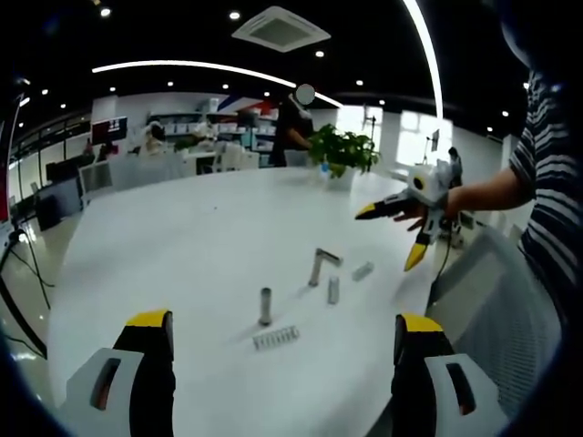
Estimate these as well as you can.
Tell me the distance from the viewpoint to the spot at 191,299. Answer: 0.238 meters
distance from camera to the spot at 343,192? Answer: 0.911 meters
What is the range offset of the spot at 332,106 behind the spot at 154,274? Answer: 4.475 meters
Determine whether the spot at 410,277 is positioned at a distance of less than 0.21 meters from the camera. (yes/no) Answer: No
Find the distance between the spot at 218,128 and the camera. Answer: 4.082 meters
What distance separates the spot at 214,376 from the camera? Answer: 0.142 meters
